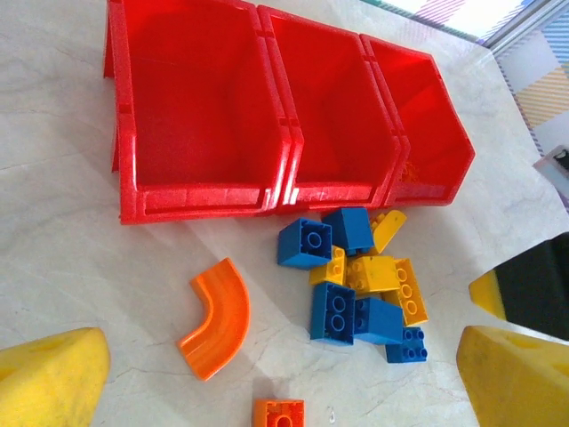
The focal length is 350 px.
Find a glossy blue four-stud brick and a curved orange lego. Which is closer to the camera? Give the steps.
Glossy blue four-stud brick: at (412, 350), depth: about 31.9 cm
Curved orange lego: at (208, 349), depth: about 24.8 cm
Depths: 24.8 < 31.9
Closer: curved orange lego
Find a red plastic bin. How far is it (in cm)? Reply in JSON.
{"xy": [202, 147], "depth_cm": 31.6}
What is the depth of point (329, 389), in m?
0.29
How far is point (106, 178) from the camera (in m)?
0.27
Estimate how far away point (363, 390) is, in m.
0.31
